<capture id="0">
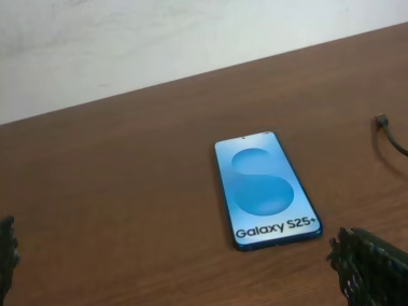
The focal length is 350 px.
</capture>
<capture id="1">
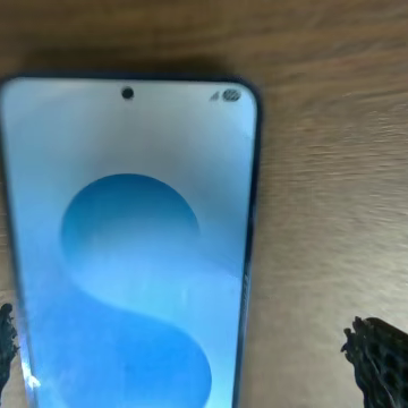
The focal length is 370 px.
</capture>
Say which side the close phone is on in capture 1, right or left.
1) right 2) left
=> 2
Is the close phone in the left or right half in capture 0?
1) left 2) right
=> 2
